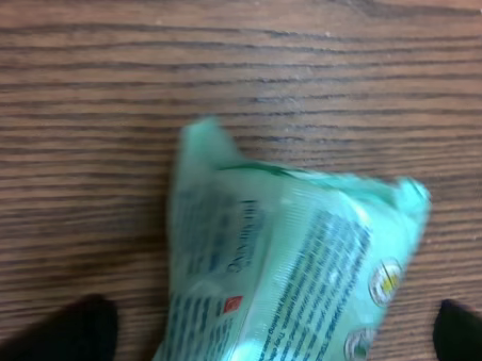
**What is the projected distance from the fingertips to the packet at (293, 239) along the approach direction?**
The packet at (293, 239) is 9 mm ahead.

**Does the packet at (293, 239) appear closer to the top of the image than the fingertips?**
Yes.

